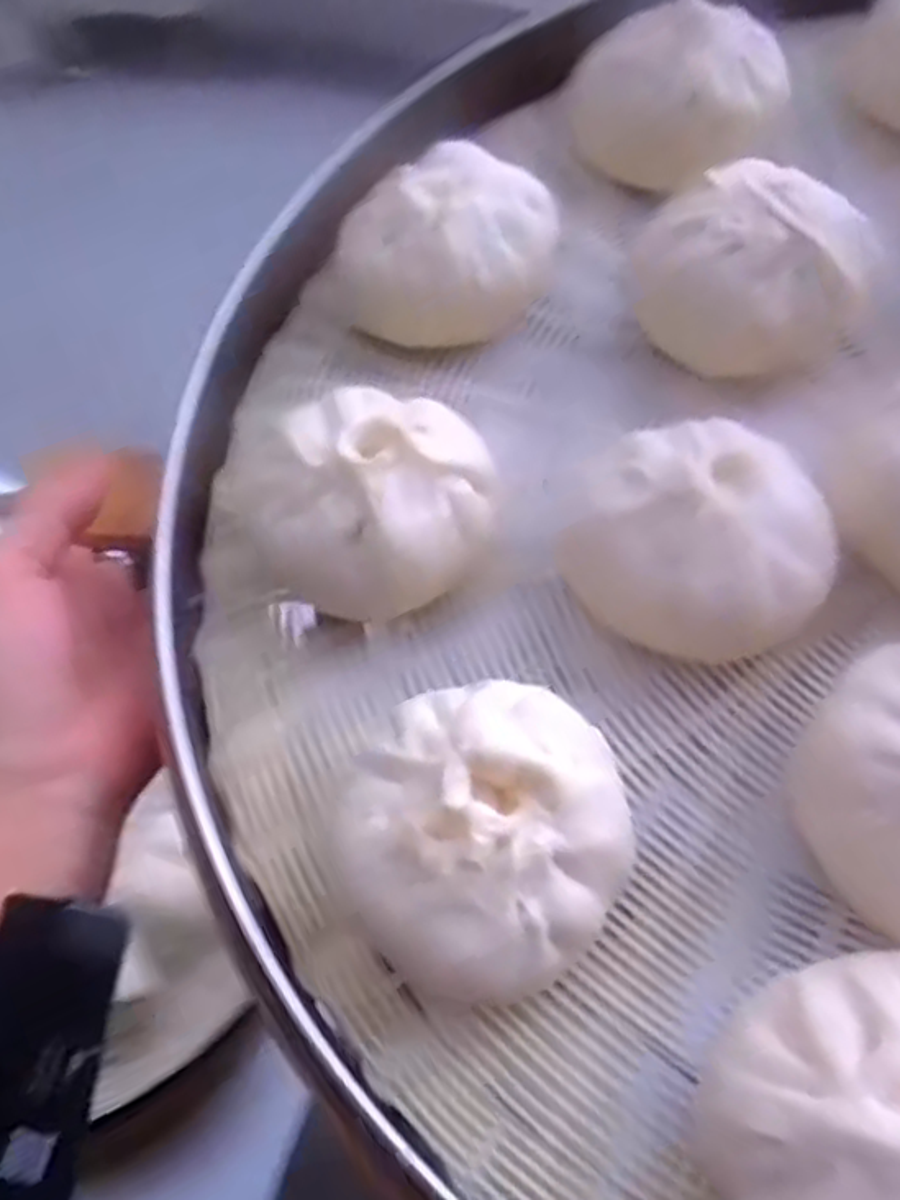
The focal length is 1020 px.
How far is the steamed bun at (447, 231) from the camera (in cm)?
36.6
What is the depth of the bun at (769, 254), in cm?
33.8
